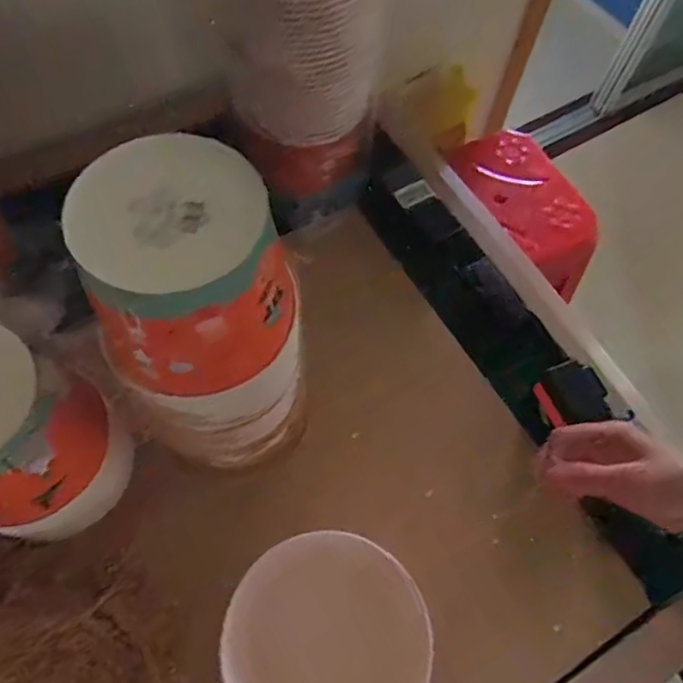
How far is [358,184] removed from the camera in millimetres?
787

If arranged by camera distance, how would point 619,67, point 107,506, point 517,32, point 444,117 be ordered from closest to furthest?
point 107,506
point 444,117
point 517,32
point 619,67

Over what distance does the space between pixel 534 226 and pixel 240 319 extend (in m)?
0.802

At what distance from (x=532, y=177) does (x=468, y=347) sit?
51.6 centimetres

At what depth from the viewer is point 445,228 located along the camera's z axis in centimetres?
75.6

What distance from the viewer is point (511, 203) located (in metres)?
1.070

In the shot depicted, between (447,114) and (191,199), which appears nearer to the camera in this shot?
(191,199)

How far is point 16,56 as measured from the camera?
63.4cm

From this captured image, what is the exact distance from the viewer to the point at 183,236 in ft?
1.247

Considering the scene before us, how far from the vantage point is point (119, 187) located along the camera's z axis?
380 millimetres

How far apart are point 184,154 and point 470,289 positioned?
0.432 m

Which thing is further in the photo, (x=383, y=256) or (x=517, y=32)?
(x=517, y=32)

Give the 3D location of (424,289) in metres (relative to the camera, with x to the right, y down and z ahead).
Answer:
(0.109, -0.068, 0.771)

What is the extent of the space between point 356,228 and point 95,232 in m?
0.482

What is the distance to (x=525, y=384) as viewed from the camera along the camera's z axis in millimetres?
676

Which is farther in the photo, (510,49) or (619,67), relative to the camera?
(619,67)

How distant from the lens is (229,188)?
0.393m

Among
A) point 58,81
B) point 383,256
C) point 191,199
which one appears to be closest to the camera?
point 191,199

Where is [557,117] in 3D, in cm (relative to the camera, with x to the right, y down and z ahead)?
(81.5, -84.5, 221.0)

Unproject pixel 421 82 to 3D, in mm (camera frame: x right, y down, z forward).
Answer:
(149, -481, 1087)

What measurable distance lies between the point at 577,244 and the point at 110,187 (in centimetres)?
91.5

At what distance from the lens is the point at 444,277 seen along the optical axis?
75.3 centimetres

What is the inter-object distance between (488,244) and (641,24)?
162.8 centimetres
